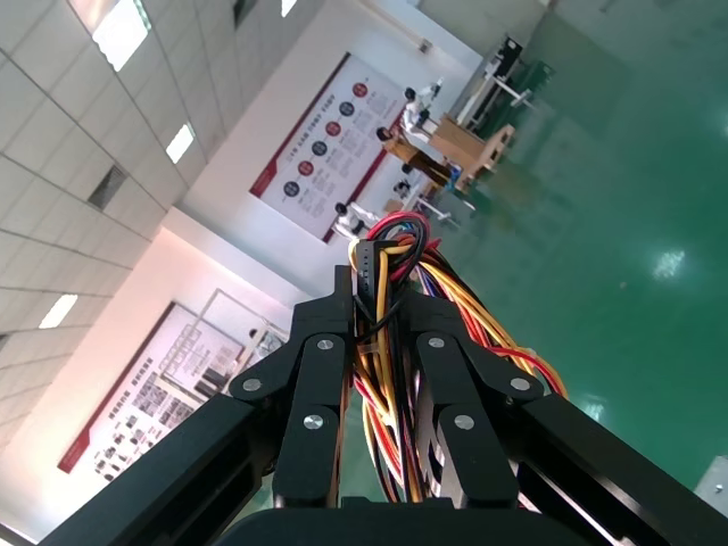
[INFO] nearer of the spot at <110, 222> and the spot at <697, 120>: the spot at <697, 120>
[INFO] the spot at <172, 407> z distance from camera: 23.7 feet
[INFO] the spot at <484, 118> depth estimate: 25.6 feet
[INFO] the spot at <57, 167> depth: 14.0 feet
[INFO] estimated depth of the spot at <41, 342>: 19.2 feet
[INFO] range the spot at <41, 342> to the spot at <484, 118>: 22.8 feet
[INFO] the spot at <58, 196> z-depth: 14.9 feet
